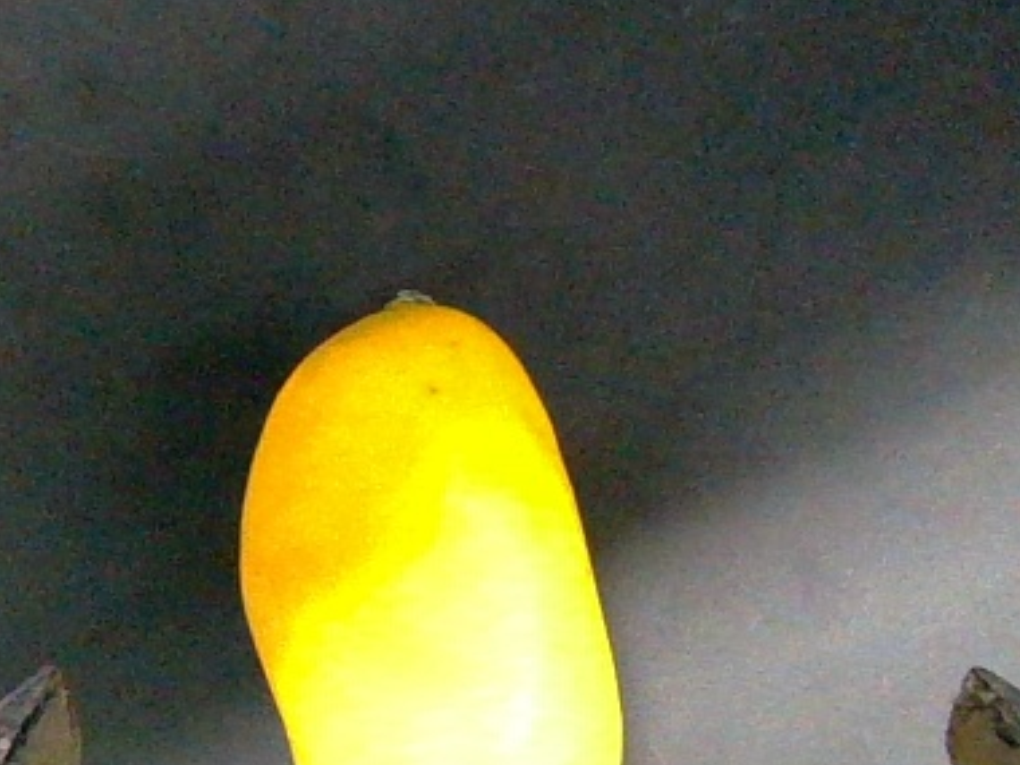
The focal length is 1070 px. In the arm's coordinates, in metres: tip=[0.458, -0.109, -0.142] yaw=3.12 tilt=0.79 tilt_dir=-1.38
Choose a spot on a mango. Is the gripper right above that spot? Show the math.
Mango: pixel (417, 565)
Going straight down, the gripper lands at: (545, 705)
Gap right in the image ≈ -0.019 m
Gap up in the image ≈ 0.022 m
Image right, in the arm's axes = (cos(yaw), sin(yaw)) = (cos(3.12), sin(3.12)) = (-1.000, 0.022)
Image up, in the arm's axes = (-sin(yaw), cos(yaw)) = (-0.022, -1.000)
Move = gap right * image right + gap up * image up = -0.019 * (-1.000, 0.022) + 0.022 * (-0.022, -1.000) = (0.019, -0.022) m
Goal = tip + move = (0.458, -0.109) + (0.019, -0.022) = (0.477, -0.131) m
Distance to move = sqrt(0.019^2 + (-0.022)^2) = 0.029 m
Lined up (within 0.02 m)? 0.029 >= 0.02, so no
